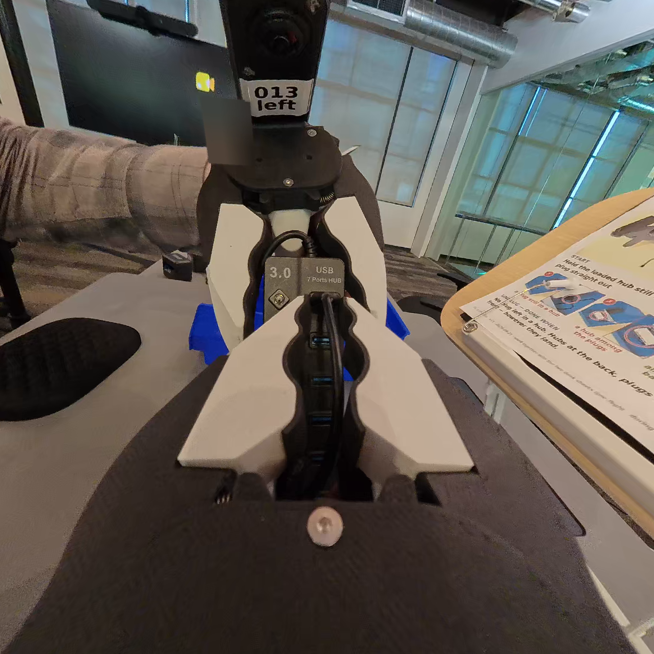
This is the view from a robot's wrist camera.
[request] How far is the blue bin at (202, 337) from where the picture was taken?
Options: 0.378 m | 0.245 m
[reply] 0.378 m
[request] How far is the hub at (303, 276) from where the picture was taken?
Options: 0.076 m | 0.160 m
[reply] 0.160 m
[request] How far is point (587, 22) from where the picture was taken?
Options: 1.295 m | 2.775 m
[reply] 2.775 m
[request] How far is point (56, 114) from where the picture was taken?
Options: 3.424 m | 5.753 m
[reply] 3.424 m
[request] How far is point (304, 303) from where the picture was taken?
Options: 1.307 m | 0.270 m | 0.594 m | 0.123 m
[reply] 0.123 m
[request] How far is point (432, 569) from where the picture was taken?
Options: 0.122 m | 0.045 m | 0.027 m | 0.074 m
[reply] 0.045 m
